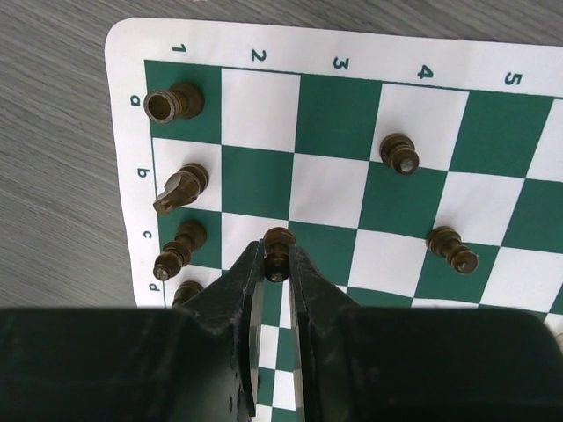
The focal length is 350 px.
camera to the surface at (x=528, y=220) distance pls
A. 10cm
B. 17cm
B

how far away is the surface at (x=28, y=76) from the surface at (x=525, y=268)
A. 27cm
B. 16cm
A

Tell me how far into the scene the surface at (x=249, y=156) sits, measured from the camera.
A. 17cm
B. 65cm
C. 34cm
D. 125cm
A

Now determine: the surface at (x=351, y=167) or the surface at (x=284, y=291), which is farther from the camera?
A. the surface at (x=284, y=291)
B. the surface at (x=351, y=167)
A

Can you estimate how far the surface at (x=114, y=156) is from the surface at (x=528, y=220)?
A. 7cm
B. 4cm
C. 21cm
D. 12cm
C

How far back from the lens is the surface at (x=114, y=156)?
A. 9cm
B. 5cm
C. 18cm
C

depth from camera for the surface at (x=525, y=268)
A. 35cm
B. 9cm
C. 18cm
D. 5cm
C

